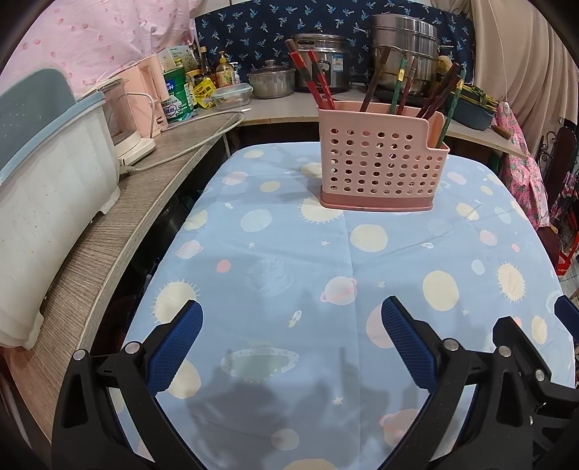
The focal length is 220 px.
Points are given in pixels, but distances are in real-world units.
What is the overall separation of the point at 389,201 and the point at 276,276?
19.1 cm

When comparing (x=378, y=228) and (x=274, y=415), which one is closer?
(x=274, y=415)

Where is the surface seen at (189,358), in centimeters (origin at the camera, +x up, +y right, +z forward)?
(-12.8, -10.5, 18.8)

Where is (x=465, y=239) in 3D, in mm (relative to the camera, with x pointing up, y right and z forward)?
(-7, 256, 252)

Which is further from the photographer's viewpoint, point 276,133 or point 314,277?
point 276,133

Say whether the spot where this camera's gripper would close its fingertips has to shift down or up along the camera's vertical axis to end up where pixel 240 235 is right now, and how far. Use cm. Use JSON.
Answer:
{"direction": "up", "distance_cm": 3.3}

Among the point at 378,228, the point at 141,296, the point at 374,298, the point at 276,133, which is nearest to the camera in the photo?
the point at 374,298

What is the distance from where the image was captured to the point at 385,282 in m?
0.23

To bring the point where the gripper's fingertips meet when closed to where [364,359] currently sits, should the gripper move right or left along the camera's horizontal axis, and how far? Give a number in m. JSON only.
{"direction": "right", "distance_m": 0.069}

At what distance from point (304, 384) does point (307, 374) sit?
0.01m

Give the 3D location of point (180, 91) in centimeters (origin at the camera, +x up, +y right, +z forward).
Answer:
(48.2, -36.9, 56.9)

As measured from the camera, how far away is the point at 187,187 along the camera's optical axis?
1.814 feet

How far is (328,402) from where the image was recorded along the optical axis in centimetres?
15.2

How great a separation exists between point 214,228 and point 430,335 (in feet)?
0.99

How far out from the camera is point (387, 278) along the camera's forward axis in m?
0.23

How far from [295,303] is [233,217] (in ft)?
0.55

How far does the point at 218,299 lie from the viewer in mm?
236

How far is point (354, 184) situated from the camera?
290mm

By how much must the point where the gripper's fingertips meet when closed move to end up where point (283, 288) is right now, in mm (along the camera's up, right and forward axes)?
(-24, -7, 108)

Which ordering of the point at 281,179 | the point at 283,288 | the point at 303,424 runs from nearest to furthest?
1. the point at 303,424
2. the point at 283,288
3. the point at 281,179

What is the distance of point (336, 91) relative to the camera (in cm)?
73.1

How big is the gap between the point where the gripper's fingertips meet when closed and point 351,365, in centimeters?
11.2

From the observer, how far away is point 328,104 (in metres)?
0.26

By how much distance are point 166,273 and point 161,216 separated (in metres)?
0.24

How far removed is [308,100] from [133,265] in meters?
0.74

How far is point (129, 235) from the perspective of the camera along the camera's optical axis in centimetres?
23.1

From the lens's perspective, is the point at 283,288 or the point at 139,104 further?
the point at 139,104
